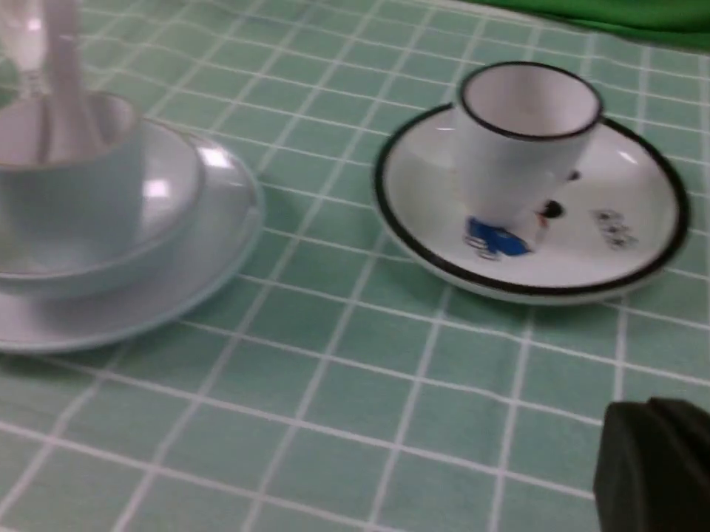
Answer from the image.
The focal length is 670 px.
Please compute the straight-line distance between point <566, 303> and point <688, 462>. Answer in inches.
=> 10.3 in
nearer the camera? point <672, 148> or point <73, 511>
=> point <73, 511>
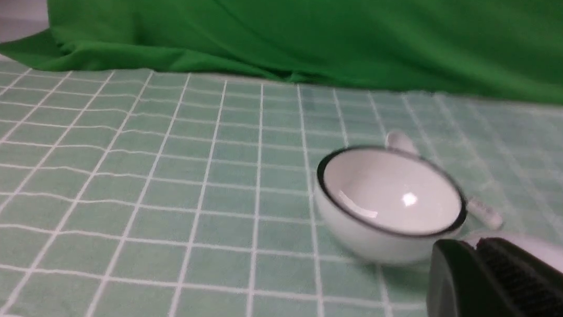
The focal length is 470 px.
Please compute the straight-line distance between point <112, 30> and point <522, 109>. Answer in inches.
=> 22.5 in
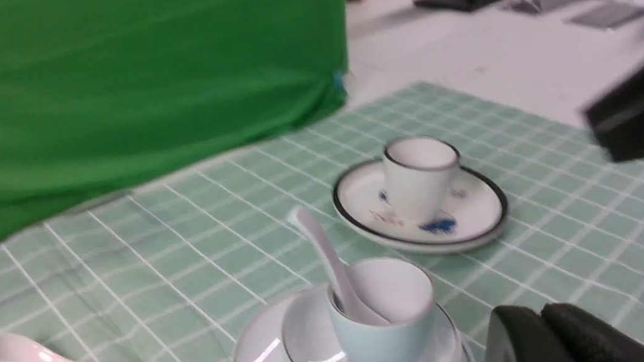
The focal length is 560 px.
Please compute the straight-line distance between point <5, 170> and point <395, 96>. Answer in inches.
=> 23.9 in
